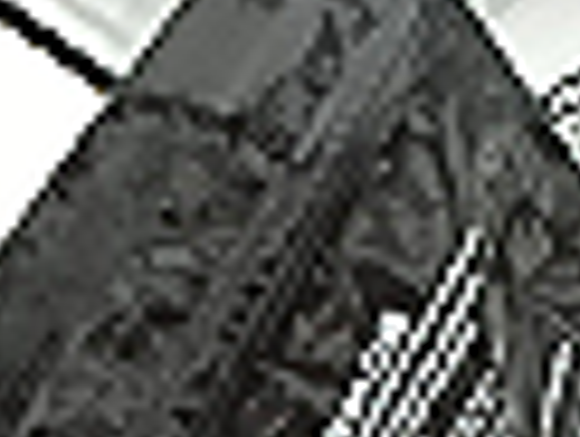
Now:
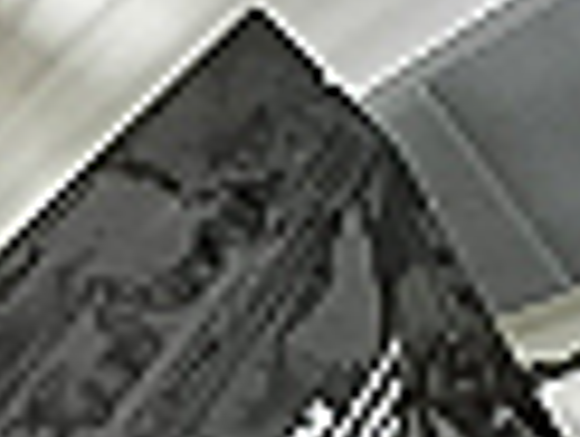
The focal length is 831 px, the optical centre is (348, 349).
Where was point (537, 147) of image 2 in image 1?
out of view
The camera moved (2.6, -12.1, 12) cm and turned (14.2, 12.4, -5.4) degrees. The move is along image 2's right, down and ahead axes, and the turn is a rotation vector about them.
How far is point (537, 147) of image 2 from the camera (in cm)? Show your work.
Match in image 1: out of view, so can't triangulate
Depth by eye ≈ 33.7 cm
